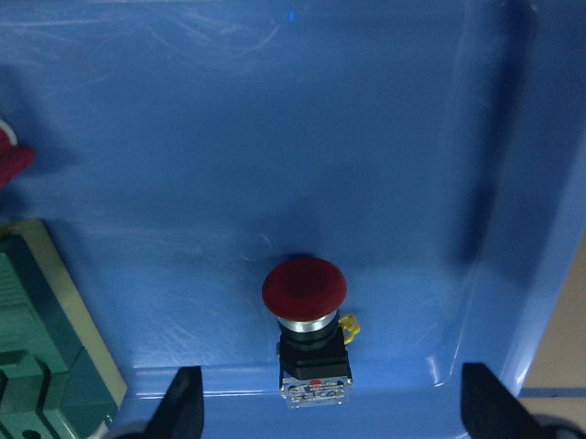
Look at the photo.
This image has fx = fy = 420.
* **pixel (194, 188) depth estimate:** 19.0 cm
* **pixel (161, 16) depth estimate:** 15.5 cm
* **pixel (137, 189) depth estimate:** 18.9 cm
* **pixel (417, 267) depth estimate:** 21.6 cm
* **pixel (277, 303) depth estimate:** 18.8 cm
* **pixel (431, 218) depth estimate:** 20.2 cm
